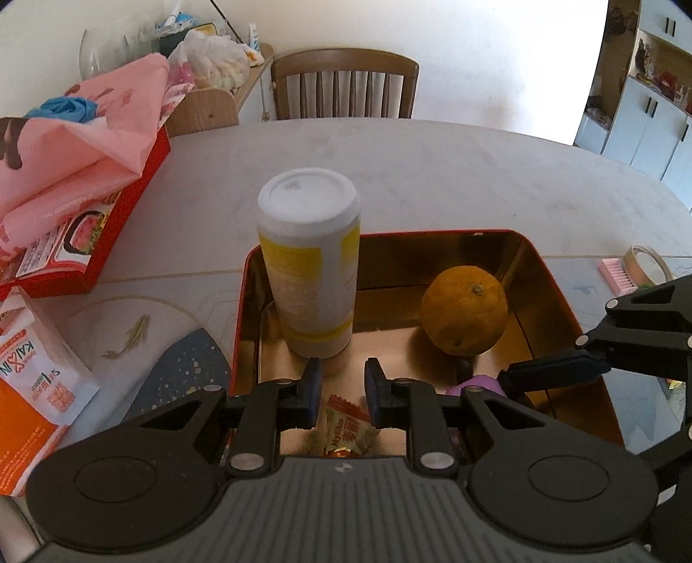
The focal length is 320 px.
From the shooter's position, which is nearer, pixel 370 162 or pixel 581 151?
pixel 370 162

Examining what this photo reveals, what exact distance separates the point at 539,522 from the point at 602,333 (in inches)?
4.54

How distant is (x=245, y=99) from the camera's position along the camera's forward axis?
0.490 m

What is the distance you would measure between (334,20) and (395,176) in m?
0.821

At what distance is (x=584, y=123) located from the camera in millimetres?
1952

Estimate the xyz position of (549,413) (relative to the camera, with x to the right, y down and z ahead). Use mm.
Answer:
(132, 79, 165)

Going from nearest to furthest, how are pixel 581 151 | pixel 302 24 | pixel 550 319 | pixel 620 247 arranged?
pixel 550 319 → pixel 620 247 → pixel 581 151 → pixel 302 24

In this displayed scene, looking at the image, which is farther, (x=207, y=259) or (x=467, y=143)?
(x=467, y=143)

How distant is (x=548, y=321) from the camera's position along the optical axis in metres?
0.173

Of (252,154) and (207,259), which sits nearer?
(207,259)

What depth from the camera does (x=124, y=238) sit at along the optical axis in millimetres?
281

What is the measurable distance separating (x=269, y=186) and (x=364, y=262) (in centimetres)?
9.0

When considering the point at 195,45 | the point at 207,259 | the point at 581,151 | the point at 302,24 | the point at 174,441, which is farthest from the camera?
the point at 302,24

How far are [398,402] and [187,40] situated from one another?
0.540m

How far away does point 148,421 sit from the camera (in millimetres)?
69

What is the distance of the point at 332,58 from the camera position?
2.618 ft

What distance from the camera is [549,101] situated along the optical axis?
956mm

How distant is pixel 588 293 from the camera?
242 millimetres

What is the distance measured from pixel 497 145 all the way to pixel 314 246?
0.433 m

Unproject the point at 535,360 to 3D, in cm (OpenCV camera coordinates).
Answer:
(9.5, 3.6, 13.7)

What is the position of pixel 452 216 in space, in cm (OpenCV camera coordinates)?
(10.7, -7.1, 30.1)

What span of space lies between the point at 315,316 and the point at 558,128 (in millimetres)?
1478

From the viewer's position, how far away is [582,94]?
90.0cm
